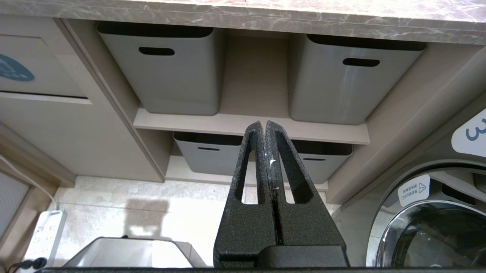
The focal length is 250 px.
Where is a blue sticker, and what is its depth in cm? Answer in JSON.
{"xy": [14, 71], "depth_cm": 57.7}
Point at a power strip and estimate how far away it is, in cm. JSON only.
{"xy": [48, 231], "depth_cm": 98.4}
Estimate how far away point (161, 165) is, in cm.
103.2
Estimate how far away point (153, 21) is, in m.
0.390
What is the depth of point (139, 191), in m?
1.106
